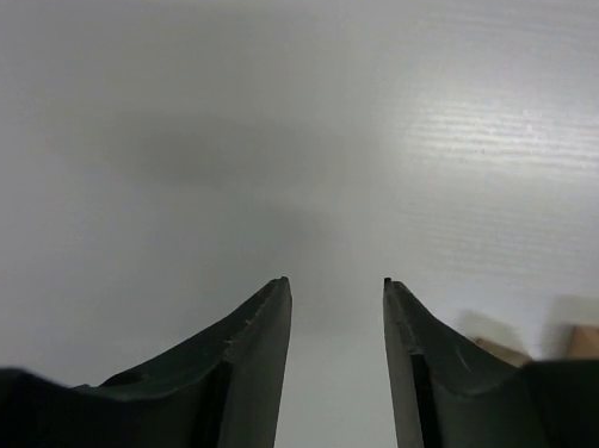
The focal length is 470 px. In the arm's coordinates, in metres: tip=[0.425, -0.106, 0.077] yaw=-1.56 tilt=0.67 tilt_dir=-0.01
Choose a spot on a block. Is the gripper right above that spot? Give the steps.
Block: pixel (591, 341)
Where the gripper would land: (337, 244)
Offset right in the picture ≈ 0.116 m
Offset up in the picture ≈ -0.045 m
Picture right, in the arm's axes = (cos(yaw), sin(yaw)) = (cos(-1.56), sin(-1.56)) = (0.011, -1.000)
Picture up, in the arm's axes = (-sin(yaw), cos(yaw)) = (1.000, 0.011)
Move = offset right * picture right + offset up * picture up = 0.116 * (0.011, -1.000) + (-0.045) * (1.000, 0.011) = (-0.044, -0.116) m
Target = tip + move = (0.425, -0.106) + (-0.044, -0.116) = (0.381, -0.222) m
Distance to move = sqrt((-0.044)^2 + (-0.116)^2) = 0.124 m
Lined up (within 0.02 m)? 0.124 >= 0.02, so no
